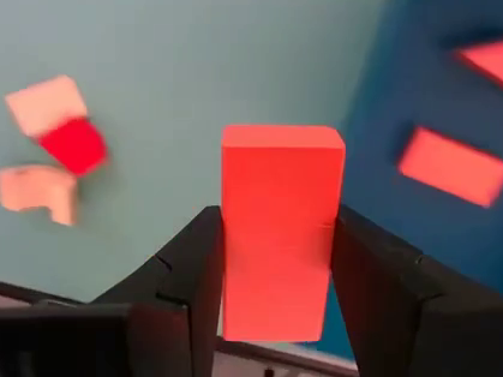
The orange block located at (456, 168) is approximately 1.2 in in width.
